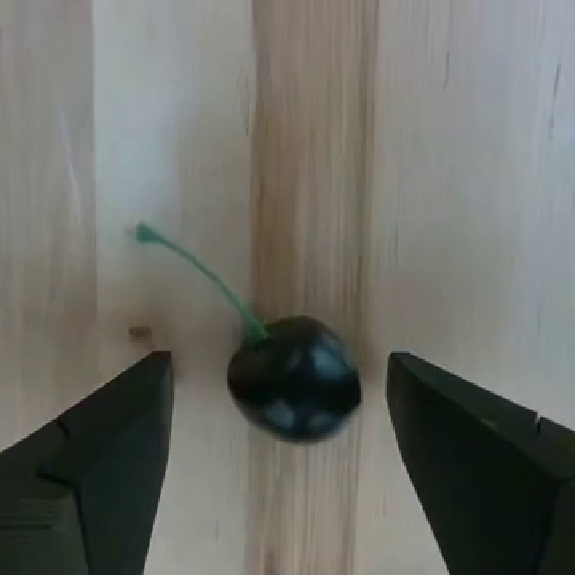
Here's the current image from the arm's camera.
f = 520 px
How far are the fingers' ends from the green stem located at column 218, row 283?
0.025 metres
